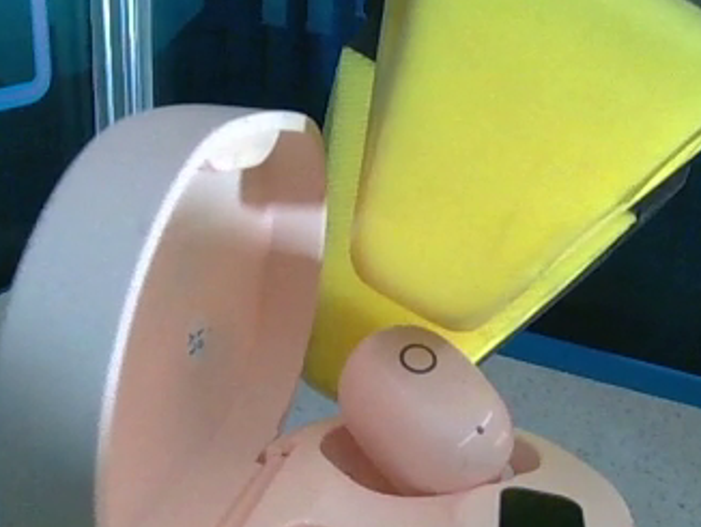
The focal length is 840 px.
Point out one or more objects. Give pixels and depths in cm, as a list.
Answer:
- pink earbud (420, 409): 8.3 cm

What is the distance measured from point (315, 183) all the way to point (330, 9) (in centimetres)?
63.9

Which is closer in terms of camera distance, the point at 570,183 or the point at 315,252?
the point at 570,183

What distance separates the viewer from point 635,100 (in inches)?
2.89

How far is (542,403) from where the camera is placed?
1.980ft

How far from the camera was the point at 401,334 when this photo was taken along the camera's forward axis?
0.295ft

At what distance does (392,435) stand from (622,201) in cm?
3.2

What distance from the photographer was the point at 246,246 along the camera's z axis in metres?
0.09

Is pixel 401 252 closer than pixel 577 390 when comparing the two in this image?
Yes

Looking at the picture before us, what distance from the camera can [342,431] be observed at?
90 mm

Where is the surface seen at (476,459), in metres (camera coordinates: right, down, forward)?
(0.013, 0.020, 0.083)

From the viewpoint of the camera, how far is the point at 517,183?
7.7 centimetres

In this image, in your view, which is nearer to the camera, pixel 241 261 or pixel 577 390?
pixel 241 261

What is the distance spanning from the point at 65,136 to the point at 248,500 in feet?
2.44

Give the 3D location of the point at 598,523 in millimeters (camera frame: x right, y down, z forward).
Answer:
(24, 25, 77)

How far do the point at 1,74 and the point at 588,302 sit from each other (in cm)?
50.9

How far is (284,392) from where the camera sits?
0.319 ft

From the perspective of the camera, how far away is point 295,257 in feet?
0.32
